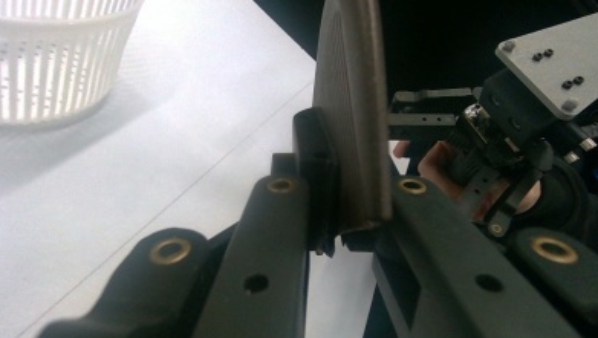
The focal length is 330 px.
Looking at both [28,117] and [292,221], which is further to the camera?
[28,117]

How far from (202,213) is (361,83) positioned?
226 millimetres

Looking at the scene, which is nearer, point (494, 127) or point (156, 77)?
point (494, 127)

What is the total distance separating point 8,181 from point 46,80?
67 mm

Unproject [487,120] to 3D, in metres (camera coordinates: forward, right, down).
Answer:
(0.224, 0.129, -0.034)

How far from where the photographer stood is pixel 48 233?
0.665 ft

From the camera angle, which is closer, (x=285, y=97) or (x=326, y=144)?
(x=326, y=144)

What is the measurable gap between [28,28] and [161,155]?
128 mm

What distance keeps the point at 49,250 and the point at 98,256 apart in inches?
1.01

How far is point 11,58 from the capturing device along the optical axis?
17.6cm

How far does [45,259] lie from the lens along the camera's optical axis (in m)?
0.195

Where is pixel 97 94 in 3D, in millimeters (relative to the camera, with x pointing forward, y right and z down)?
(250, -151, -56)

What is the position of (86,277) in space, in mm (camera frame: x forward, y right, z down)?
(201, -128, 65)

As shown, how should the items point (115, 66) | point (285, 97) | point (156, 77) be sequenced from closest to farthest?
point (115, 66) → point (156, 77) → point (285, 97)

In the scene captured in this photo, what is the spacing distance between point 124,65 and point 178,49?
69mm

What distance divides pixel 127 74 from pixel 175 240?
28.7cm

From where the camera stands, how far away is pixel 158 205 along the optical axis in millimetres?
252

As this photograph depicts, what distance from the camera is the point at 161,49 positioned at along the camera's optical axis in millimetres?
345

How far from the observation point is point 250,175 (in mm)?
322

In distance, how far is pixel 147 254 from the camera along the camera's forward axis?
0.063m

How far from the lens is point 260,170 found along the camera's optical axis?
333mm

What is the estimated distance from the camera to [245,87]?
39.1 cm

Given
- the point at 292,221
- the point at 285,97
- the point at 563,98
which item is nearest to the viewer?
the point at 292,221
